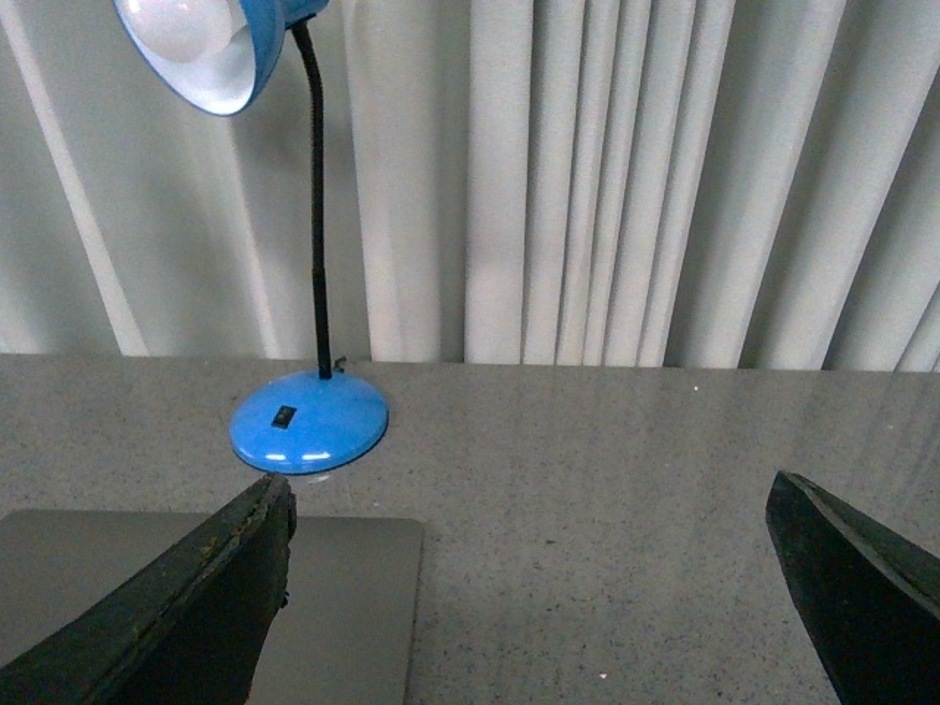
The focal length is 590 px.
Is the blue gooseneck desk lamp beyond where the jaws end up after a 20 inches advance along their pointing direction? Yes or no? no
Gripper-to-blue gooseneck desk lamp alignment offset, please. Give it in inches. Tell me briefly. You'd go 6.5 inches left and 2.2 inches up.
